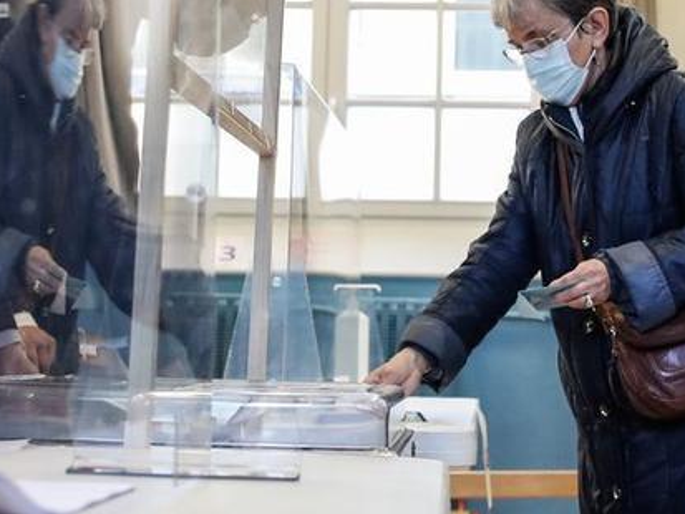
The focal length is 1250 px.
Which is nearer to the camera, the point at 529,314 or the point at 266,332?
the point at 266,332

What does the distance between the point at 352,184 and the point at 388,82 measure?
0.94 meters

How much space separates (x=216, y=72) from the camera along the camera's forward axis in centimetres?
115

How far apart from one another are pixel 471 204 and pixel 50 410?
334 centimetres

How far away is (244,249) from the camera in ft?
5.31

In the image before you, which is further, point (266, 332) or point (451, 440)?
point (451, 440)

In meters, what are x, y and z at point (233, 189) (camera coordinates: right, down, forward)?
(-0.13, -0.08, 1.51)

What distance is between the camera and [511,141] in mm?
4353

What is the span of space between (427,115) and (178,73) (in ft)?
11.3

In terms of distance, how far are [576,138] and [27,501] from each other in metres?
1.08

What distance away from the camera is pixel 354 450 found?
3.47 ft

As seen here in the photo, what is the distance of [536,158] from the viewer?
5.22 feet

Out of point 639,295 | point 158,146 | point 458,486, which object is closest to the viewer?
point 158,146

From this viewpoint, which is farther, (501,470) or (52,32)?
(501,470)

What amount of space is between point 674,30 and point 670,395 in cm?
295

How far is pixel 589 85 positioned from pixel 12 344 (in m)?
0.82

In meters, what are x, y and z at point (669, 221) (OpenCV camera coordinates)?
(0.39, -0.04, 1.46)

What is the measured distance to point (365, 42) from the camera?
14.5ft

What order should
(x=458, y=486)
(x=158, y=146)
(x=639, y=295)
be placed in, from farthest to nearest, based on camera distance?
(x=458, y=486), (x=639, y=295), (x=158, y=146)

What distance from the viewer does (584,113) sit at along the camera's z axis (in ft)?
4.92

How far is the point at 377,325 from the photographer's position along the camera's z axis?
384 centimetres

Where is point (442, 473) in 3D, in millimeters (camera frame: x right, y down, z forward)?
(70, 152, 878)

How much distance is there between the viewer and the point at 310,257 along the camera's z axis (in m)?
2.63
